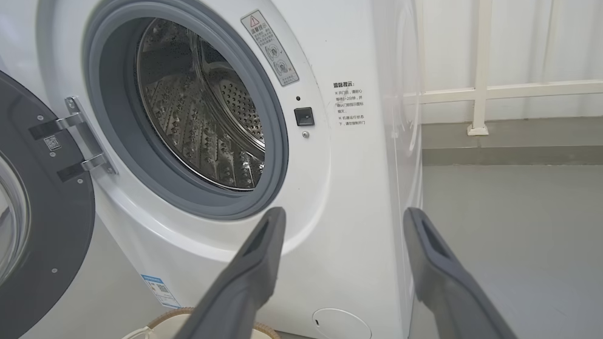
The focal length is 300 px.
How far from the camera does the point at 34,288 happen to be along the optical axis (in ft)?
1.523

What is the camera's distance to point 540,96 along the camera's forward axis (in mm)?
842

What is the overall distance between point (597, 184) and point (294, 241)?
880 millimetres

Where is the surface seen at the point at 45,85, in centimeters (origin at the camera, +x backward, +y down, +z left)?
(-46.2, -12.2, 37.3)

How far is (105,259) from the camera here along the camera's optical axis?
3.179 feet

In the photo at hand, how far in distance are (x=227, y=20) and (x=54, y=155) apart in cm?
34.5

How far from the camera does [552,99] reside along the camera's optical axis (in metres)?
0.914

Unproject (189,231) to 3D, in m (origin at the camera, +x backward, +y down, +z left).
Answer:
(-0.538, 0.107, 0.193)

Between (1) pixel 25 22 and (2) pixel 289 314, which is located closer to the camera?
(1) pixel 25 22

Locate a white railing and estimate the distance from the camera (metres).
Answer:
(554, 89), 0.816 metres

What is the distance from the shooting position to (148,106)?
0.525 metres

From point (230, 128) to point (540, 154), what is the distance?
0.924 m

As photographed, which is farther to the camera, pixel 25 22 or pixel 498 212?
pixel 498 212

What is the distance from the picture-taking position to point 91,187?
0.517 metres

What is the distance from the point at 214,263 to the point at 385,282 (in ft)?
0.974

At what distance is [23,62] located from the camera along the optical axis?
0.451 meters

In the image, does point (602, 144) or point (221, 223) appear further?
point (602, 144)

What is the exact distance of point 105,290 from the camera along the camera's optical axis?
849 mm
